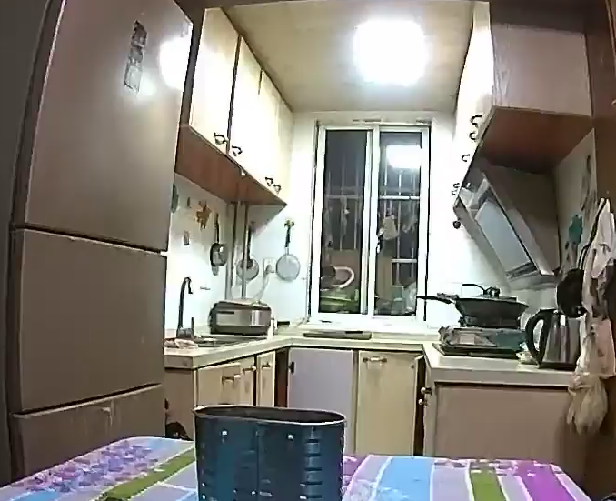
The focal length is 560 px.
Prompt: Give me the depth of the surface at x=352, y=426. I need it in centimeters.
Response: ~317.0 cm

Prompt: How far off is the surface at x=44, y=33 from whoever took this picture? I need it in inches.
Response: ~40.0 in

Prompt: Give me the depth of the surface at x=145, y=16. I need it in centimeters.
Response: ~130.8 cm

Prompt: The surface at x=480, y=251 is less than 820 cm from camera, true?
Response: yes

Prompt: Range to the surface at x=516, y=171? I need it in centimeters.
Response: ~233.8 cm

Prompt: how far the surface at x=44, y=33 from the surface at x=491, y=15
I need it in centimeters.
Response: ~147.3 cm

